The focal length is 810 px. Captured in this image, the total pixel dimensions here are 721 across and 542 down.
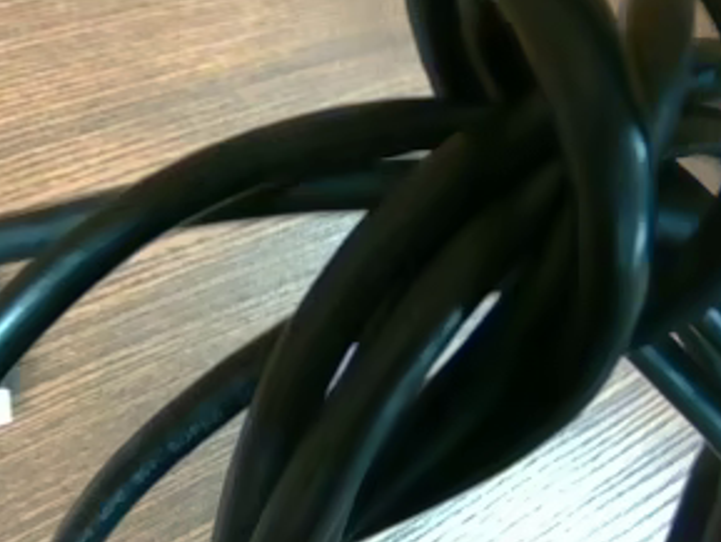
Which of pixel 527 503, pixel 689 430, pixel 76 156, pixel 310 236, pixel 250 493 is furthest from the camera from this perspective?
pixel 689 430

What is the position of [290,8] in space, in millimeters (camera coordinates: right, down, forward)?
(-26, -95, 298)

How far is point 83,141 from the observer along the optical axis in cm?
25.1

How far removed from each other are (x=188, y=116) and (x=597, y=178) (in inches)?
8.37

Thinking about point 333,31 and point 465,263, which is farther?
point 333,31

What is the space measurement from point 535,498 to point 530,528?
12mm

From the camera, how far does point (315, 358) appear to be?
0.086 m

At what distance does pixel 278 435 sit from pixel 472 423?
0.022 meters

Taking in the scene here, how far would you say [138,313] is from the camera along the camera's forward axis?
0.256 meters

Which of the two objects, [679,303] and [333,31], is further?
[333,31]

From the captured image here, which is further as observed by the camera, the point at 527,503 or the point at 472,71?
the point at 527,503

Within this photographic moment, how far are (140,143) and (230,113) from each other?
3.5 centimetres

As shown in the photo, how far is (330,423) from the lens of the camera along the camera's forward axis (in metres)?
0.083

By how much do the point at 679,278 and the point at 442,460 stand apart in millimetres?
32

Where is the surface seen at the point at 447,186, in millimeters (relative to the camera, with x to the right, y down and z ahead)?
(9, -9, 87)

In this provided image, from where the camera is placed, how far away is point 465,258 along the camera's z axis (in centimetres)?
8.5

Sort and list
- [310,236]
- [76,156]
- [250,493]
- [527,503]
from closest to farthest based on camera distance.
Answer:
[250,493] < [76,156] < [310,236] < [527,503]

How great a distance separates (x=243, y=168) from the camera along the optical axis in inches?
3.60

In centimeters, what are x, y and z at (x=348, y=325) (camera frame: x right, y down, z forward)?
(-0.2, 0.6, 8.6)

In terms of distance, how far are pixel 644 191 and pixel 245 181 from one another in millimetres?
41

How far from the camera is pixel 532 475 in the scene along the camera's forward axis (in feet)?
1.124

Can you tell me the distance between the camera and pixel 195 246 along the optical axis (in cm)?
26.9

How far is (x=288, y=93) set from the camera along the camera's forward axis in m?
0.294
